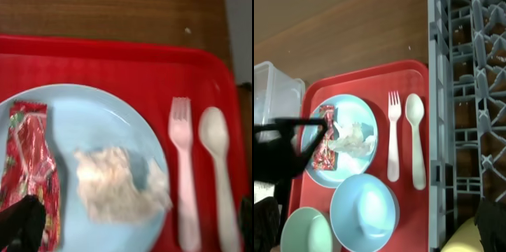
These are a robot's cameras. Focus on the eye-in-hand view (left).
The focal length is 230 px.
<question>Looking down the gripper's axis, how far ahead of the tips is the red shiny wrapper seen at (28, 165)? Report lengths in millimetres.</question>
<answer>93 millimetres</answer>
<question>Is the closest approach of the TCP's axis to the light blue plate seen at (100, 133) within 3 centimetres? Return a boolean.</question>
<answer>false</answer>
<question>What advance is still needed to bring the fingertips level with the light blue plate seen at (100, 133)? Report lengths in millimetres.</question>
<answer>133 millimetres</answer>
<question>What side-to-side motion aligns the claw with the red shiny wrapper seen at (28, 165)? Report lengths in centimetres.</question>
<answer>left by 9.9 centimetres</answer>
